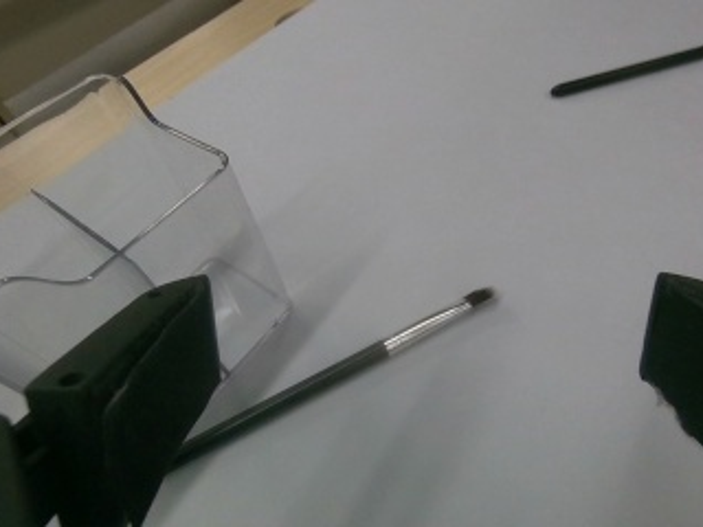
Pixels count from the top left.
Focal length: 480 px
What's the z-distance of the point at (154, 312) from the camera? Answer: about 3.0 inches
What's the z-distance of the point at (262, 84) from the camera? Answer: about 13.1 inches
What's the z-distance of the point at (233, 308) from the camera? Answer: about 7.2 inches
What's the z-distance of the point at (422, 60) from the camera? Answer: about 12.8 inches
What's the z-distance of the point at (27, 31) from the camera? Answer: about 47.3 inches
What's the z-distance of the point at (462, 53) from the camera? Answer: about 12.7 inches
